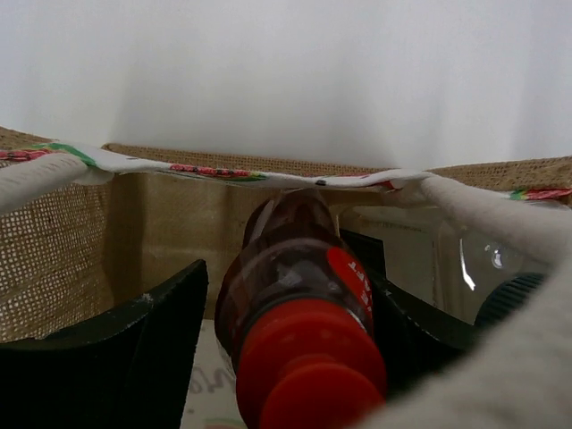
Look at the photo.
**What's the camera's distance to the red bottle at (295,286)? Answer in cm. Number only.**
9.3

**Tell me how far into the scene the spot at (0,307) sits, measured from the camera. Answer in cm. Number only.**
13.1

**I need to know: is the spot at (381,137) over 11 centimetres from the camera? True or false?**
True.

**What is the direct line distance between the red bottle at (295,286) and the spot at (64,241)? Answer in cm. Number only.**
12.7

